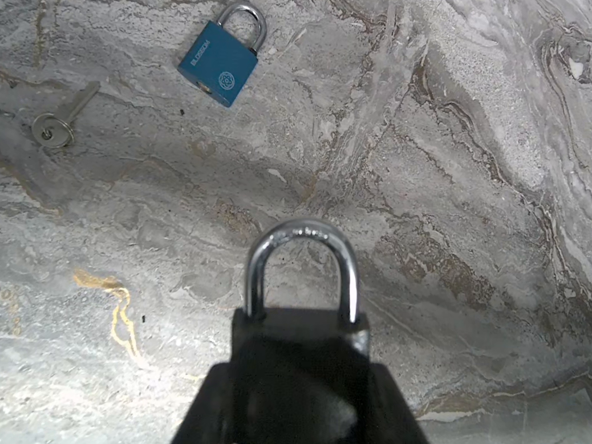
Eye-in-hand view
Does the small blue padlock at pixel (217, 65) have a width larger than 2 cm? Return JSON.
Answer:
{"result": true}
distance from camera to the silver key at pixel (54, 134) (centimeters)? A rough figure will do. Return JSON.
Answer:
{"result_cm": 21}
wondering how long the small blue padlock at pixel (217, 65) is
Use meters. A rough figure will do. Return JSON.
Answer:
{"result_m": 0.06}
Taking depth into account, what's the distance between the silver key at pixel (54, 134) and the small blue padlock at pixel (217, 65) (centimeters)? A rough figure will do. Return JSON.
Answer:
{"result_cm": 10}
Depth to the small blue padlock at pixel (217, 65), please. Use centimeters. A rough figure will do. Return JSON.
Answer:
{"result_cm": 23}
